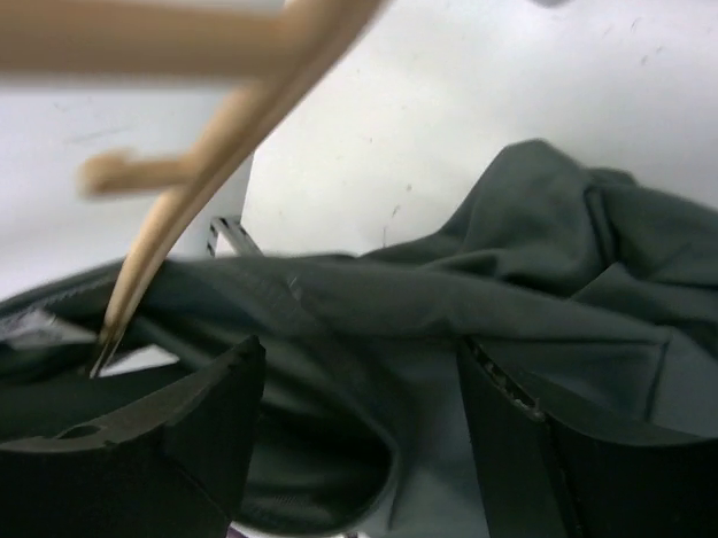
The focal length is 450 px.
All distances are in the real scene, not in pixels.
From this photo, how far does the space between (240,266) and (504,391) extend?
0.318 ft

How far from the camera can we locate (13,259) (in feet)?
1.745

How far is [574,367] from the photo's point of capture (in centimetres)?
19.2

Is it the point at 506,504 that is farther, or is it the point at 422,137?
the point at 422,137

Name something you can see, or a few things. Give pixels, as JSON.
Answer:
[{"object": "hanger", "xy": [223, 122]}, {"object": "t-shirt", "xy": [453, 328]}]

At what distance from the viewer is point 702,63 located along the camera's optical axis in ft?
0.630

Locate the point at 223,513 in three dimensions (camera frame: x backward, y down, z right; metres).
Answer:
(-0.102, 0.056, -0.031)

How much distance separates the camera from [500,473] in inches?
4.00

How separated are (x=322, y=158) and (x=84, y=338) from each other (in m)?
0.305

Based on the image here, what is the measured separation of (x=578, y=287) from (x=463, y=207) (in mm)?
94

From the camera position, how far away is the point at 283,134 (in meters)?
0.483

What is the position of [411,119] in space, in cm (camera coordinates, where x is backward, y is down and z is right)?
(-33.3, -11.0, 3.9)

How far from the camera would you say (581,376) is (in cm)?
19.2

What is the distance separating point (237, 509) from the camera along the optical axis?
0.115 meters

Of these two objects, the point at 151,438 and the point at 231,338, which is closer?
the point at 151,438

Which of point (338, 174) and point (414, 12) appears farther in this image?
point (338, 174)

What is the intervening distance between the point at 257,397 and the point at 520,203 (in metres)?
0.179

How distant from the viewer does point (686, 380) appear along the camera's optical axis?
187 millimetres
